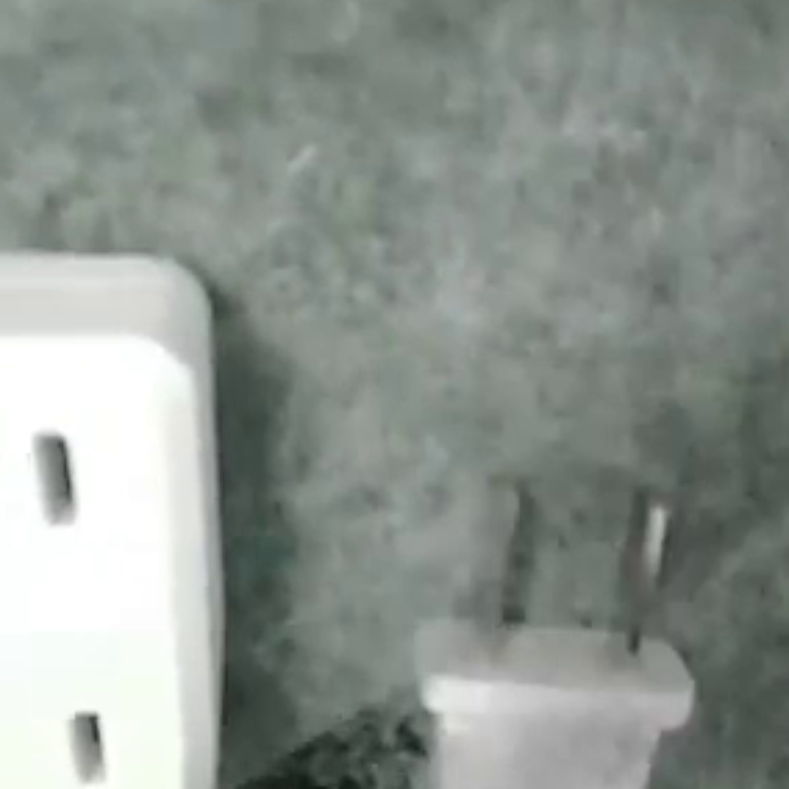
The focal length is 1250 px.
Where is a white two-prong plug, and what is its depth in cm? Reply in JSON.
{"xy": [554, 720], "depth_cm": 10.8}
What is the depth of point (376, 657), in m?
0.115
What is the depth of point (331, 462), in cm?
10.7
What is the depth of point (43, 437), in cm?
8.7
